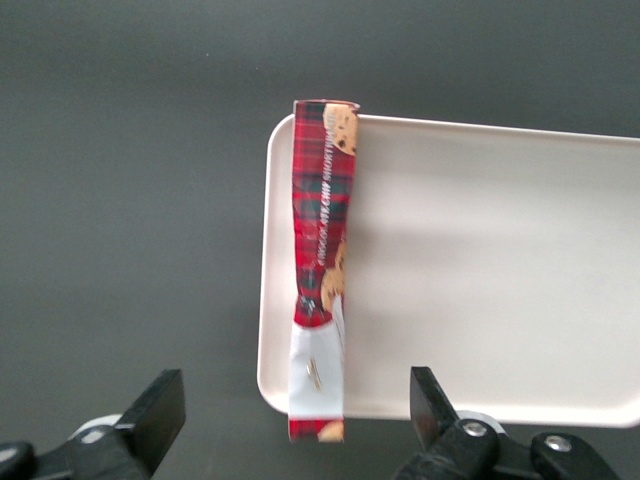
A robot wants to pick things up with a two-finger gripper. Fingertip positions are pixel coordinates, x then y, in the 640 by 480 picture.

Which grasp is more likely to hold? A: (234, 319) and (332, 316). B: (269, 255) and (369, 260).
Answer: B

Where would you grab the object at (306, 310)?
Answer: [[282, 276], [357, 277]]

